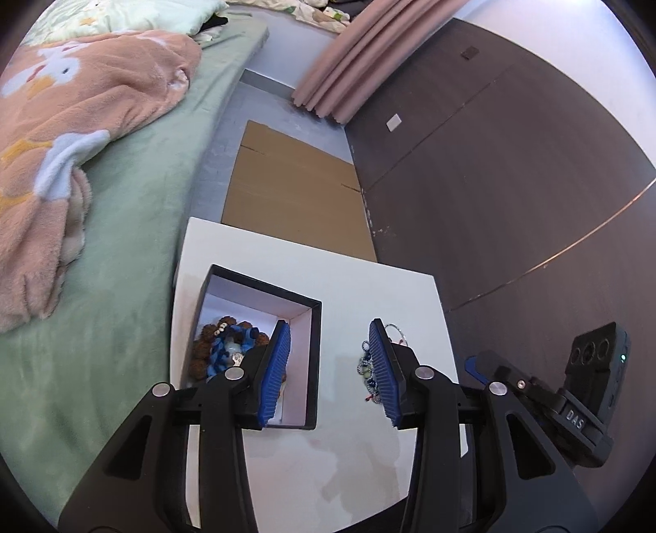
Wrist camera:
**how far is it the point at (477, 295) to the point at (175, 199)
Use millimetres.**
836

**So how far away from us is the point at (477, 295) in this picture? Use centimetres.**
71.8

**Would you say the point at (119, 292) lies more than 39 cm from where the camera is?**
No.

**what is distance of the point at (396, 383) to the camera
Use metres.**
0.077

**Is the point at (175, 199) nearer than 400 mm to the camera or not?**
Yes.

